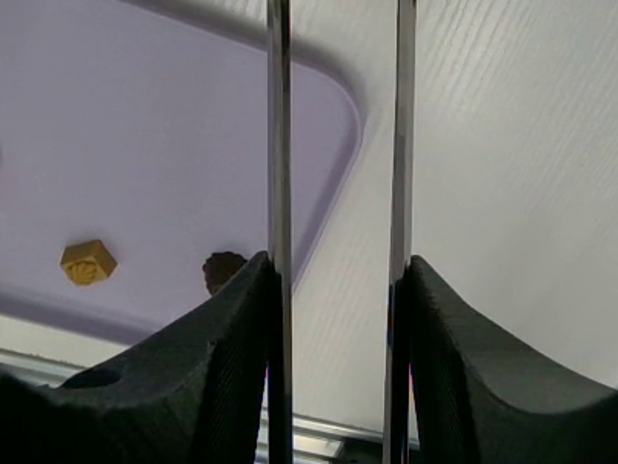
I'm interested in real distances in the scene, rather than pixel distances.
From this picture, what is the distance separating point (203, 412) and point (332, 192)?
0.802ft

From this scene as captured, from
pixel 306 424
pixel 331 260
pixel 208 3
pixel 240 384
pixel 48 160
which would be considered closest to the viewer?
pixel 240 384

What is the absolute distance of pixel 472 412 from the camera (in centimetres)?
7.1

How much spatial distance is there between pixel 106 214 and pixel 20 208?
0.047 m

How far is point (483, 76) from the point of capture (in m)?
0.274

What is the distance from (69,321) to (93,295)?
0.96 inches

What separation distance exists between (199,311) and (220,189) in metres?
0.217

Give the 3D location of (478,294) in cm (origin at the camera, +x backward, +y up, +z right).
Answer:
(-36.4, -3.8, 10.4)

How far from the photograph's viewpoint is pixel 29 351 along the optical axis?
42.0cm

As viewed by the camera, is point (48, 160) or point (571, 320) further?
point (571, 320)

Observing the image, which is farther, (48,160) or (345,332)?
(345,332)

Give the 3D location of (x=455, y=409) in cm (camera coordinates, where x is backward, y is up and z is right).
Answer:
(-8.1, -2.4, 2.0)

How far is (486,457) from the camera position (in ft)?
0.210

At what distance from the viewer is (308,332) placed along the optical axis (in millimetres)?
394

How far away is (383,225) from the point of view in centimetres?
33.4

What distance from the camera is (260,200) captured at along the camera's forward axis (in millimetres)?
325

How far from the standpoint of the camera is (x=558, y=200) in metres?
0.317

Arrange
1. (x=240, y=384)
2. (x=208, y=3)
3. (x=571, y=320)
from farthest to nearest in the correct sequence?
(x=571, y=320) → (x=208, y=3) → (x=240, y=384)

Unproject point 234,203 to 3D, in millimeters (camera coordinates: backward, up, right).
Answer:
(-327, 16, -40)

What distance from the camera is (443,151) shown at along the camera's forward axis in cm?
30.1

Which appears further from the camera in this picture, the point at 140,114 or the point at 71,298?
the point at 71,298

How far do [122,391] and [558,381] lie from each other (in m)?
0.053

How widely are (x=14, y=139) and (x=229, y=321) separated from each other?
25.4cm
